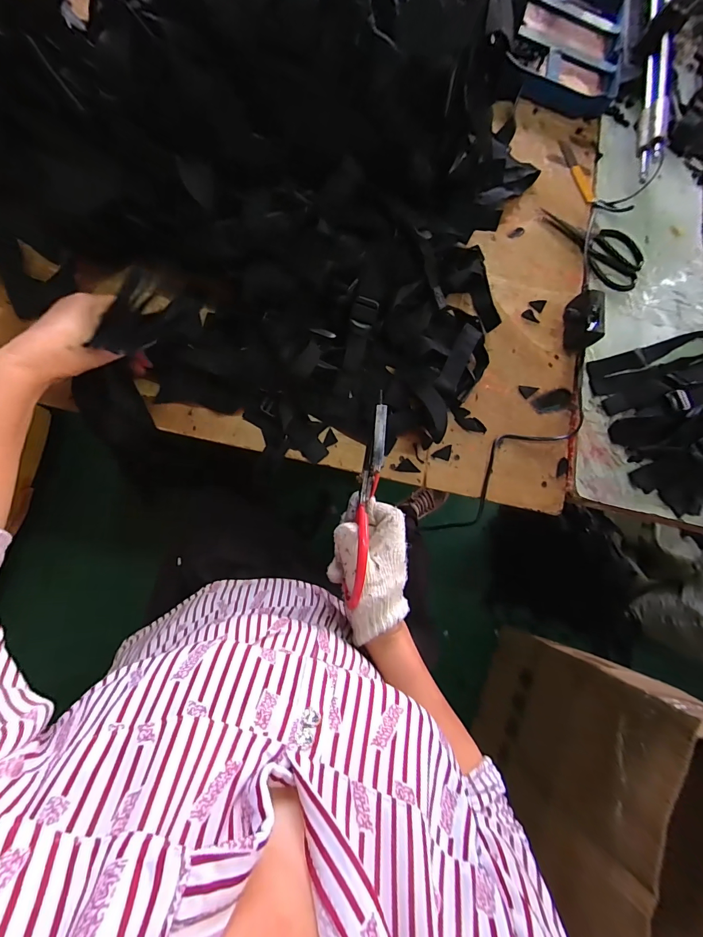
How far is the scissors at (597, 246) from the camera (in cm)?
56.0
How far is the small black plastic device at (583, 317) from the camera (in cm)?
52.9
